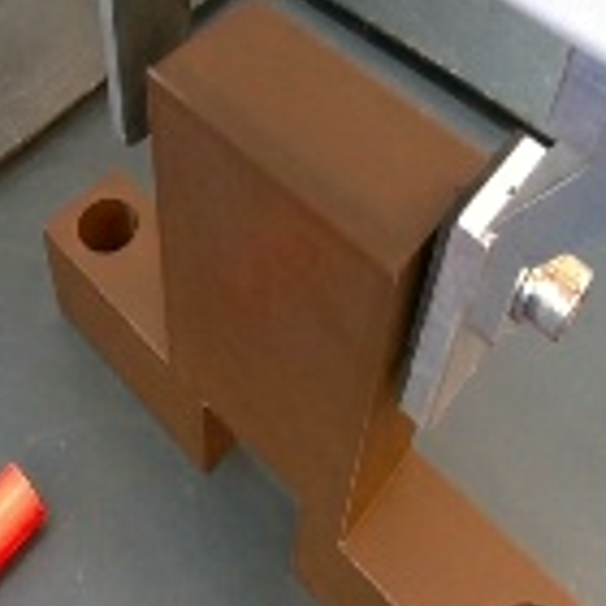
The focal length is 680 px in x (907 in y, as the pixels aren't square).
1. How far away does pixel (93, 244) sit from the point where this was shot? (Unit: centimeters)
22.0 cm
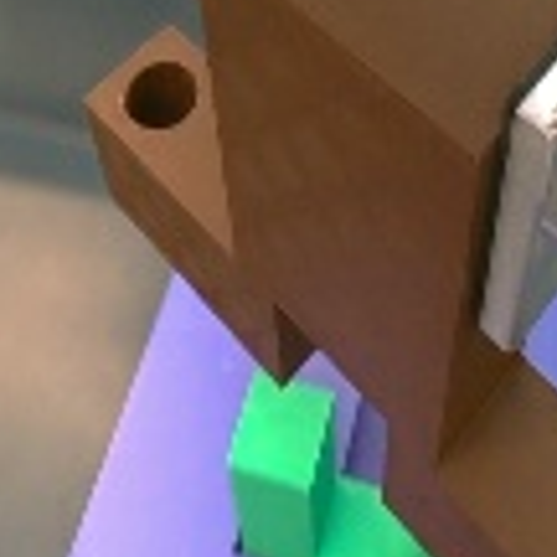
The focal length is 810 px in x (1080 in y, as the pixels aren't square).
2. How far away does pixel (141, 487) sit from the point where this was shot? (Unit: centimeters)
33.2 cm
